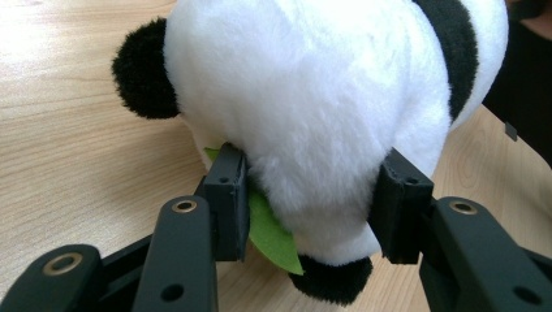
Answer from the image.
Q1. Which is nearer to the camera, would you say: point (339, 189) or point (57, 46)?
A1. point (339, 189)

Q2. camera to the green felt leaf located at (274, 234) distance pls
Answer in cm. Digits only.
A2. 9.1

Q3. closest to cam between point (302, 37) and point (18, 27)?
A3. point (302, 37)

Q4. i need the depth for point (402, 29)
Answer in cm. Digits only.
A4. 9.6

Q5. If I'm looking through this camera, how far away is point (445, 159) in cm? Digits only.
A5. 28.8

Q6. Let me know the depth of point (408, 109). Answer in cm. Digits only.
A6. 9.3

